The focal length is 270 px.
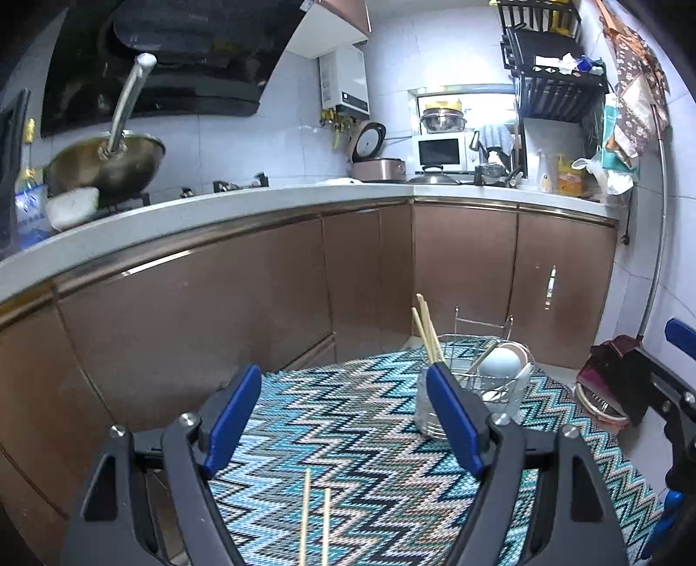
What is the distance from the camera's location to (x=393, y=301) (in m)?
1.050

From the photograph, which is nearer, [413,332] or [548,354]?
[548,354]

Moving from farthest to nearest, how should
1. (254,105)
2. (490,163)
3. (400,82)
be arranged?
(400,82), (490,163), (254,105)

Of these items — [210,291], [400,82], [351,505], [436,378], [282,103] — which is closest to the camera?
[436,378]

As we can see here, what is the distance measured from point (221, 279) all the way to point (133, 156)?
0.334m

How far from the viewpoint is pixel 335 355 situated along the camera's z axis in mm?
758

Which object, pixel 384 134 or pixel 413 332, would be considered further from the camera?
pixel 384 134

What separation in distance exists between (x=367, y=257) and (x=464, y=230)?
467 millimetres

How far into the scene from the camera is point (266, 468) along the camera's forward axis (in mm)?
293

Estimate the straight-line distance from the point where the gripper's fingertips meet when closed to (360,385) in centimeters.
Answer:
34.0

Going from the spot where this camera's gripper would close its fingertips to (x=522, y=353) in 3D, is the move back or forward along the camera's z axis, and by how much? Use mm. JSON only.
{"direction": "forward", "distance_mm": 137}

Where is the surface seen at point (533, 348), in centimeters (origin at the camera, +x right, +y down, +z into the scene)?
(83.4, 24.4, 94.9)

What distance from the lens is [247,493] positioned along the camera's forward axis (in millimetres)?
253

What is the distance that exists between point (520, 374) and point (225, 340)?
463 mm

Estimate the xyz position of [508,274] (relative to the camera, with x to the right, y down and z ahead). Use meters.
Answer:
(0.663, -0.078, 0.934)

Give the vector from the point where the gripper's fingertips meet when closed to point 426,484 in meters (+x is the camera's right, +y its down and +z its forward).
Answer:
(0.101, 0.199, 0.123)

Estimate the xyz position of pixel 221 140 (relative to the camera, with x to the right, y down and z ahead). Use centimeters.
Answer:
(-49.9, -61.7, 87.1)

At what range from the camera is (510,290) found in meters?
0.947

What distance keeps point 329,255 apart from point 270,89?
39.41 inches

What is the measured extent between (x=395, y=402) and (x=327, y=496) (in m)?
0.195

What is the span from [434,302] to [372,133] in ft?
3.526

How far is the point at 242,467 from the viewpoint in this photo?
0.291 meters

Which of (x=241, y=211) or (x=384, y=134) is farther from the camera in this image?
(x=384, y=134)

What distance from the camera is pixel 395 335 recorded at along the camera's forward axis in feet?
3.699

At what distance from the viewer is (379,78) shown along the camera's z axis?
1.379 metres

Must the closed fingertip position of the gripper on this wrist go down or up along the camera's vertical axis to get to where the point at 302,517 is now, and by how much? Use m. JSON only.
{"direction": "down", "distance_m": 0.219}

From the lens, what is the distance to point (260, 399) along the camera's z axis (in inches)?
16.79
